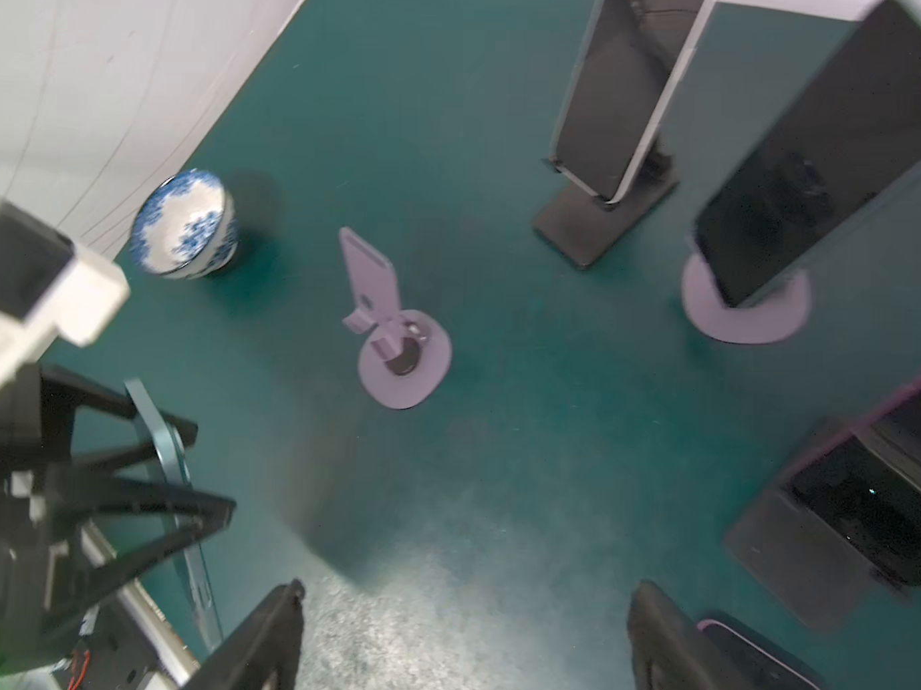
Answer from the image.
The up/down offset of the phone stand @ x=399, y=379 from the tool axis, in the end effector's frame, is 0.11 m down.
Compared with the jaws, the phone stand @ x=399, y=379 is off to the left.
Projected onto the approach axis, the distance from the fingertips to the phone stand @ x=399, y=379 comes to 0.28 m.
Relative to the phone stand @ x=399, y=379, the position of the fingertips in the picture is lower.
